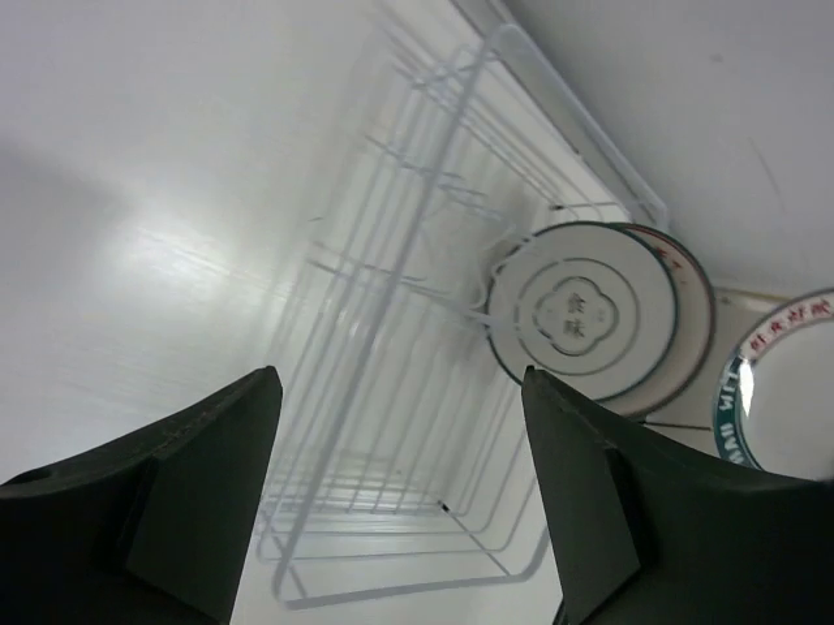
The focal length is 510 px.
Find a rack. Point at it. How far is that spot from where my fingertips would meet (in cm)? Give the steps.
Where the fingertips would meet: pixel (398, 376), depth ≈ 14.9 cm
Rack: pixel (400, 482), depth ≈ 51.8 cm
Forward = object depth − fingertip depth = 51.8 − 14.9 = 36.9 cm
Right of the fingertips ≈ -1.5 cm
Down from the fingertips ≈ 15.4 cm
Total distance = √(forward² + right² + down²) = √(36.9² + (-1.5)² + 15.4²) = 40.0 cm
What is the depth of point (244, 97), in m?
0.336
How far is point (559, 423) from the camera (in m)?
0.111
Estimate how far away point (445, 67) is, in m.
0.439
